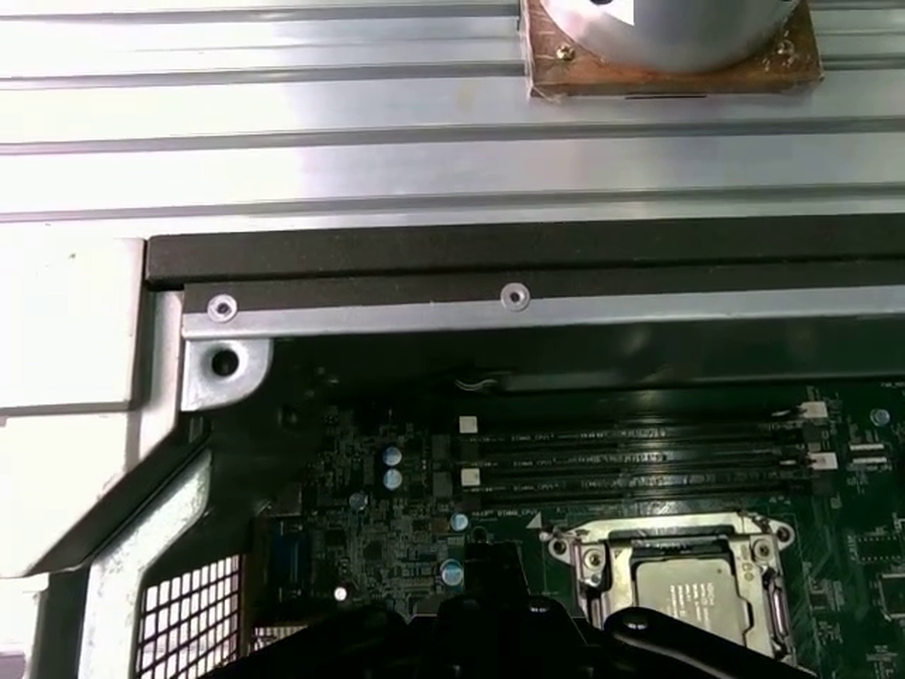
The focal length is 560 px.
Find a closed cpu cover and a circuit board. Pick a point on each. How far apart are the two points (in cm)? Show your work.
Closed cpu cover: at (665, 535), depth ≈ 22.7 cm
Circuit board: at (355, 495), depth ≈ 23.0 cm
Difference in the image plane ≈ 12.8 cm
Depth difference = 23.0 − 22.7 = 0.3 cm
Distance = √(difference in the image plane² + depth difference²) = √(12.8² + 0.3²) = 12.8 cm
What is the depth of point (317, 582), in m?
0.224
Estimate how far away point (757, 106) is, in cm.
30.0
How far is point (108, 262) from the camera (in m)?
0.094
